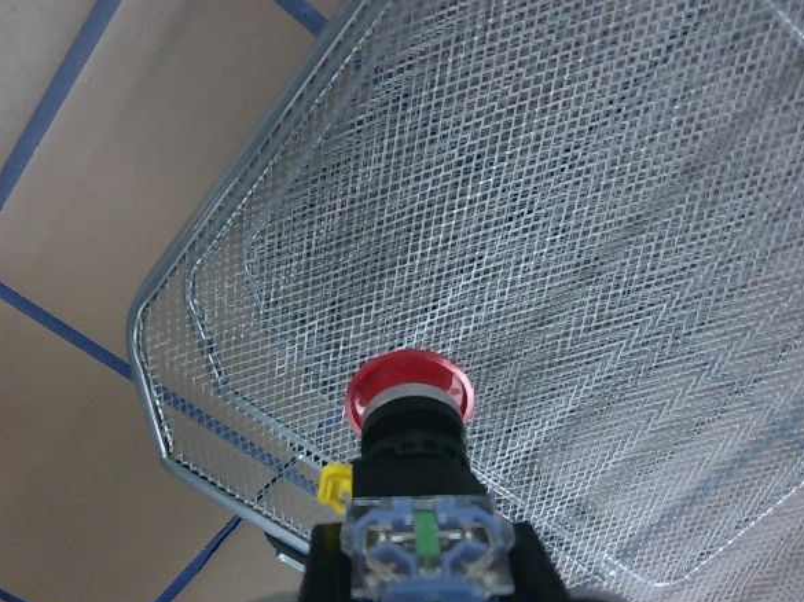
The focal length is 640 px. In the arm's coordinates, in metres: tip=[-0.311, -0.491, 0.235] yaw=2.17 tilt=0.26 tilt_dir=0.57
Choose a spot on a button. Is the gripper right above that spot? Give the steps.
Button: pixel (414, 455)
Spot straight below the gripper: (422, 560)
Error right in the picture ≈ -0.001 m
Error up in the picture ≈ 0.020 m
Picture right, in the arm's axes = (cos(yaw), sin(yaw)) = (cos(2.17), sin(2.17)) = (-0.564, 0.826)
Picture up, in the arm's axes = (-sin(yaw), cos(yaw)) = (-0.826, -0.564)
Move = error right × picture right + error up × picture up = -0.001 × (-0.564, 0.826) + 0.020 × (-0.826, -0.564) = (-0.016, -0.012) m
New position = tip + move = (-0.311, -0.491) + (-0.016, -0.012) = (-0.327, -0.503) m
Distance to move = √((-0.016)² + (-0.012)²) = 0.02000 m
Lined up (within 0.02 m)? 0.02000 ≥ 0.02, so no
